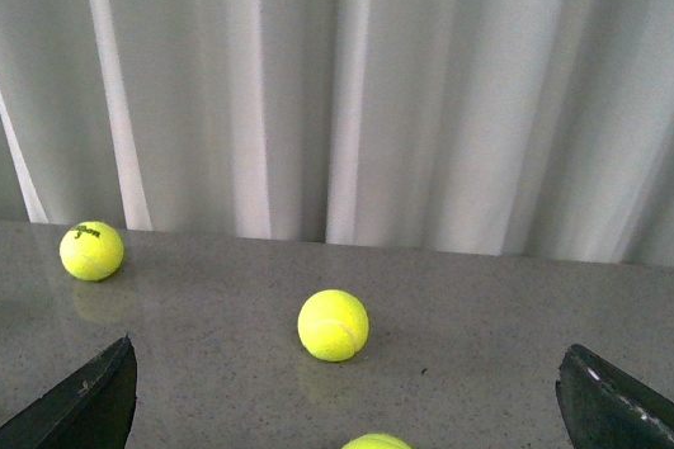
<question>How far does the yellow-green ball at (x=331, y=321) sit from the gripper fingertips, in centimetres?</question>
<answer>35.6cm</answer>
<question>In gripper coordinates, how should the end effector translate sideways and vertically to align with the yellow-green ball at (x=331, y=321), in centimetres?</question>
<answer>2.2cm to the right, 21.8cm down</answer>
